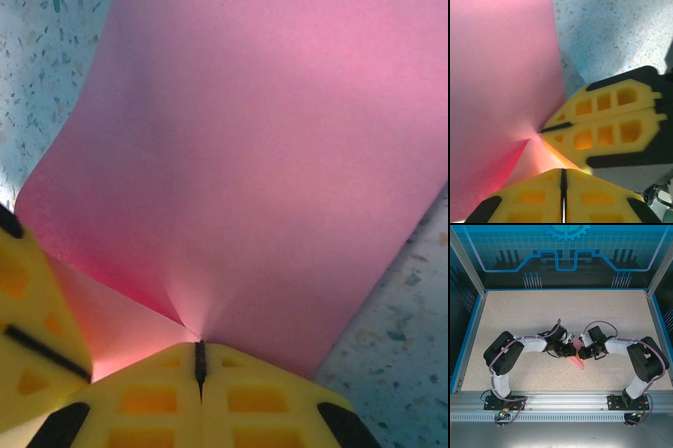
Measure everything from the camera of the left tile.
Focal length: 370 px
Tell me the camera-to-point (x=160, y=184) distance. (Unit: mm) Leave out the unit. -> 97
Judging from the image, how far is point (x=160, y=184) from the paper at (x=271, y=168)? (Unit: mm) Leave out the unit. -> 30
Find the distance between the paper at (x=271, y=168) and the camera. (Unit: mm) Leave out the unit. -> 83
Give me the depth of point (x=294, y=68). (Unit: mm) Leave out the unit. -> 79
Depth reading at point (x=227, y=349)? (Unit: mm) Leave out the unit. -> 85
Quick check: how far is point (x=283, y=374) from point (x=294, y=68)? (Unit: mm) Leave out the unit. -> 64
